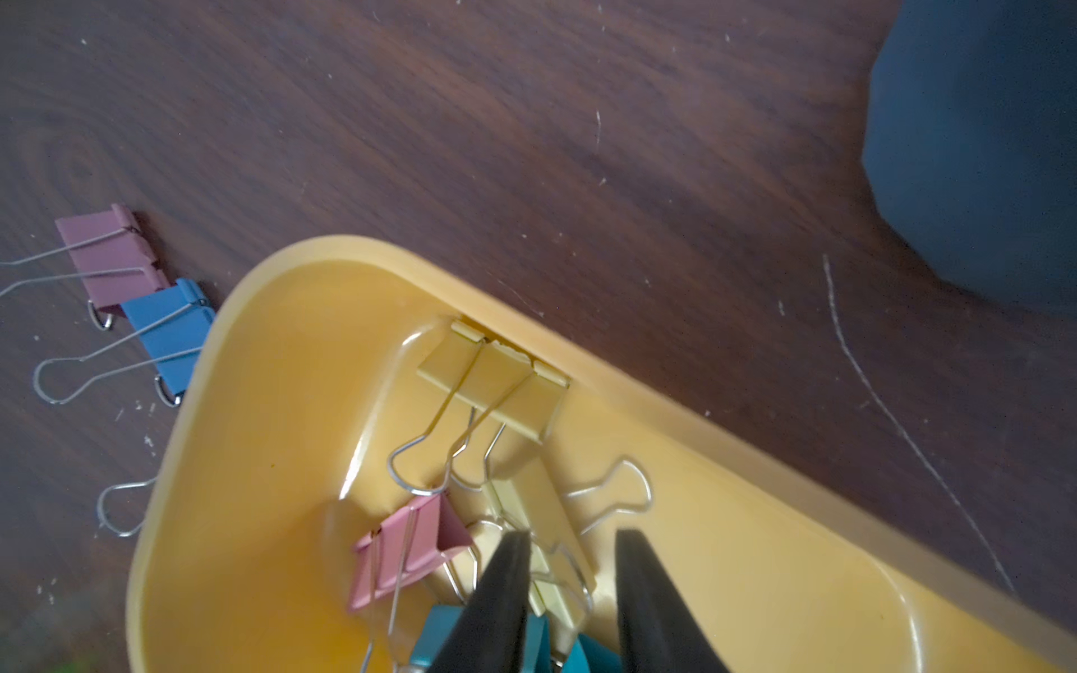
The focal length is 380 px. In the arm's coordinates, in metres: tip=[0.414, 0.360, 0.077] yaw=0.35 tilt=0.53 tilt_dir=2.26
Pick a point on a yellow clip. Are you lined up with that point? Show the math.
Yellow clip: at (538, 507)
Going straight down, the gripper lands at: (584, 485)
Offset right in the picture: about -0.016 m
Offset up in the picture: about -0.006 m
Picture right, in the arm's axes = (cos(yaw), sin(yaw)) = (cos(0.35), sin(0.35)) = (0.939, 0.343)
Picture up, in the arm's axes = (-sin(yaw), cos(yaw)) = (-0.343, 0.939)
Move = offset right * picture right + offset up * picture up = -0.016 * (0.939, 0.343) + (-0.006) * (-0.343, 0.939) = (-0.013, -0.011) m
Goal = tip + move = (0.414, 0.360) + (-0.013, -0.011) = (0.401, 0.349) m
Distance to move = sqrt((-0.013)^2 + (-0.011)^2) = 0.017 m
Lined up (within 0.02 m)? 0.017 < 0.02, so yes
